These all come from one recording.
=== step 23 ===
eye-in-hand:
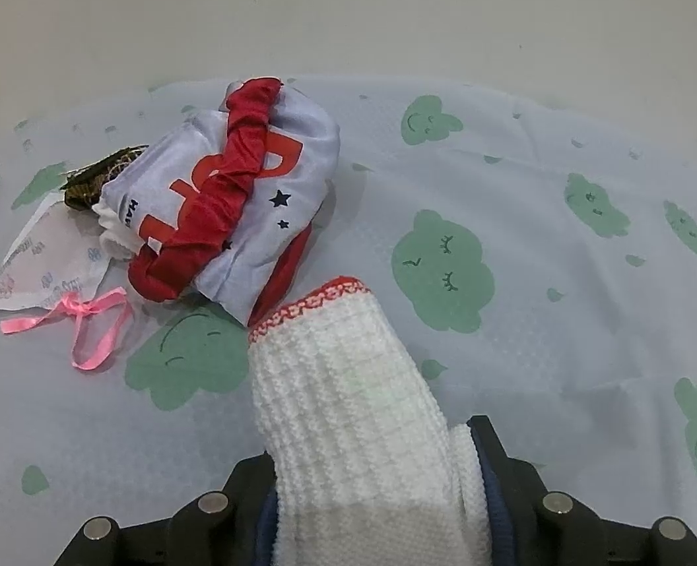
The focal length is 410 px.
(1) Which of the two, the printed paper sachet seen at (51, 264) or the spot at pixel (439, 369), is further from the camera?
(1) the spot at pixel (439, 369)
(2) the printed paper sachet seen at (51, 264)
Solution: 2
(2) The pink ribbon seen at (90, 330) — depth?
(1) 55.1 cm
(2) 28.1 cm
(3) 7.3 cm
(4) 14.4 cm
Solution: 4
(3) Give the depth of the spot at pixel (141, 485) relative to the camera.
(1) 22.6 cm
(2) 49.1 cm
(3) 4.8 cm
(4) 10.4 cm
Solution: 4
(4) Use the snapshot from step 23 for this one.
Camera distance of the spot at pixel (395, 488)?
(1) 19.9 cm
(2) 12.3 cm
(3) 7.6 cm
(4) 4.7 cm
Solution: 3
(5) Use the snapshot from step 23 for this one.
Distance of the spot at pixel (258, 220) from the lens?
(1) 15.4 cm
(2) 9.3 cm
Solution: 1
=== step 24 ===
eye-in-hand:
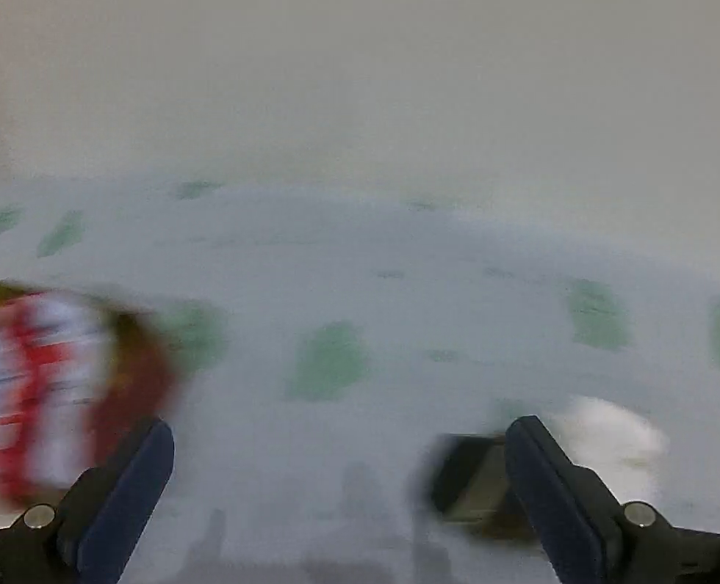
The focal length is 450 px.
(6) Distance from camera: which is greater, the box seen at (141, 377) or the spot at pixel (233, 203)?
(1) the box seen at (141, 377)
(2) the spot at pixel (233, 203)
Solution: 2
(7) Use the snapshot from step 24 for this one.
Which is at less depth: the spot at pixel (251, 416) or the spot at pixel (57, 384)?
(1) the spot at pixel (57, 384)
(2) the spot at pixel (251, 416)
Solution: 1
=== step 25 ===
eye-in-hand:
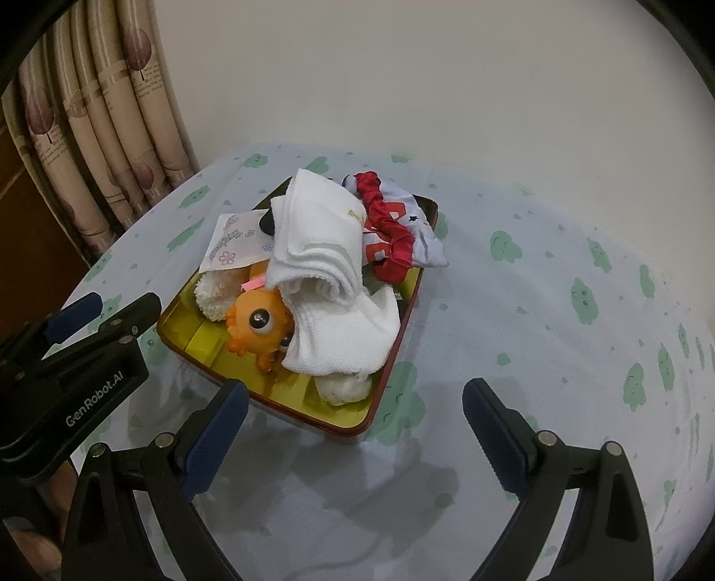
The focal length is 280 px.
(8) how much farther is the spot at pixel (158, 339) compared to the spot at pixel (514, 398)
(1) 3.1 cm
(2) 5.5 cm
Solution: 1
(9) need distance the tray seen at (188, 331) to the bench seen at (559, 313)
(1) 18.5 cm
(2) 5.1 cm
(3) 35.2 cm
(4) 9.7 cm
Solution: 3
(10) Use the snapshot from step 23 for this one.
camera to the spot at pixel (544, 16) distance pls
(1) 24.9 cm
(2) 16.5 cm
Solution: 1
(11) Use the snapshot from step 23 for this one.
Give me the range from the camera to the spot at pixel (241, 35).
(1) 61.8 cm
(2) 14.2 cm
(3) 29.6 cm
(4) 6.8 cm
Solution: 3
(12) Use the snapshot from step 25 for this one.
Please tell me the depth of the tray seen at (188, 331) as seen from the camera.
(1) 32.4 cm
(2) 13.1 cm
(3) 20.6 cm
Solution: 3
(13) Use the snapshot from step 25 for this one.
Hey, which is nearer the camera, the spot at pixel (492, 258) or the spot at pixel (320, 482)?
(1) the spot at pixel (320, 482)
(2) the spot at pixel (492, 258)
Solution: 1
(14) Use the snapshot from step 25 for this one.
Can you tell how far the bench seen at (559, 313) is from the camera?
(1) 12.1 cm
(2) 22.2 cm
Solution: 2
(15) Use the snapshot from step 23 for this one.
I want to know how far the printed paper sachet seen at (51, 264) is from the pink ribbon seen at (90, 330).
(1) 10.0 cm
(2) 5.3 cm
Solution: 2
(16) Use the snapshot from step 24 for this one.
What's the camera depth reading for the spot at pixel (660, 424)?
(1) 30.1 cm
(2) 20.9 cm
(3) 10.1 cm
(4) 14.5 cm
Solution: 2
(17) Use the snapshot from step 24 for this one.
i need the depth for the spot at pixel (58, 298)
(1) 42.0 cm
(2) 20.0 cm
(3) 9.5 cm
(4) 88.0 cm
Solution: 2
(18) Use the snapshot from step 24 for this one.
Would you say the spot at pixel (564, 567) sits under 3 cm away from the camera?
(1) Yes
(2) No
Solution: 2
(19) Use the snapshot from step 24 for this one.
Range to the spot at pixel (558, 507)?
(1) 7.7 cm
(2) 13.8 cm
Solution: 1
